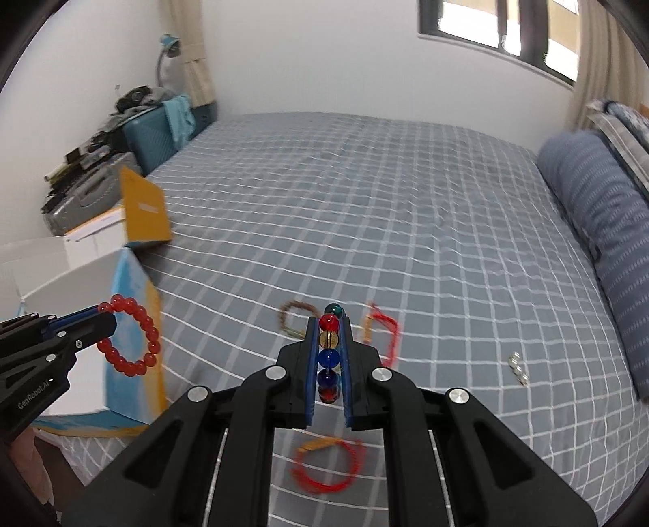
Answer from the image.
Q1. Please report the distance between the lens and point [433, 400]. Answer in a sentence.
A1. It's roughly 6.5 cm from the lens.

Q2. At what distance from the camera does point [207, 193] appear? Answer in a sentence.
A2. I'd say 60.9 cm.

Q3. What's the depth to point [375, 112]? Answer in a sentence.
A3. It's roughly 88.6 cm from the lens.

Q4. How far is point [316, 435] from me, looking through this camera? Answer in a sentence.
A4. That's 22.0 cm.

Q5. Less than 80 cm between the lens and point [202, 221]? Reply YES or NO.
A5. YES

Q6. I'd like the distance from the camera to point [471, 298]. Tell me briefly.
A6. Looks like 35.0 cm.

